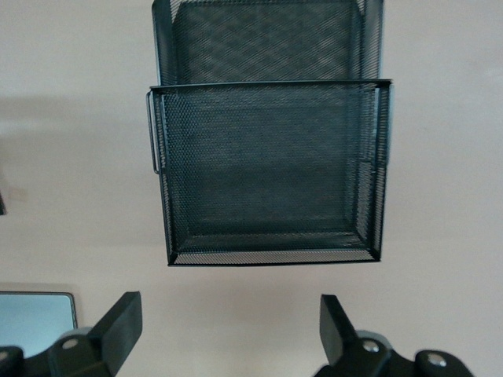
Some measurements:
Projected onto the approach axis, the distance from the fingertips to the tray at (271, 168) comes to 31.9 centimetres.
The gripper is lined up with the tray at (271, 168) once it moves 4.2 centimetres to the right and 5.6 centimetres up.
